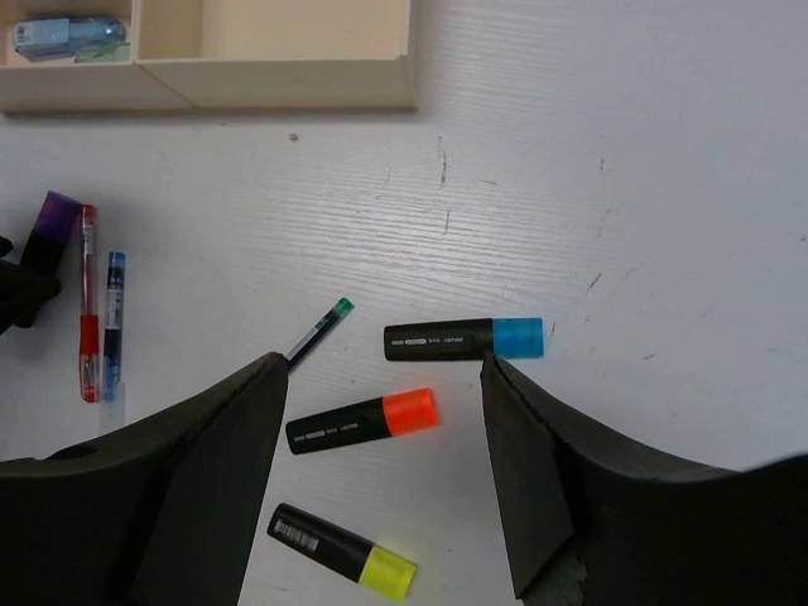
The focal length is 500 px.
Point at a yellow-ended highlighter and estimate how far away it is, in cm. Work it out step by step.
Pixel: (335, 548)
Endpoints: (273, 517), (409, 585)
Apparent size = √((409 - 273)² + (585 - 517)²) = 152 px
True size ≈ 10.3 cm
Distance = focal length · true size / apparent size = 500 · 10.3 / 152 = 33.9 cm
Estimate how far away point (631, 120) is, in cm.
32.6
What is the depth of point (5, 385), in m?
0.384
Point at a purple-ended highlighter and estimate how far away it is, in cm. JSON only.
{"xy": [52, 232], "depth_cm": 36.5}
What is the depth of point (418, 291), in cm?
34.3
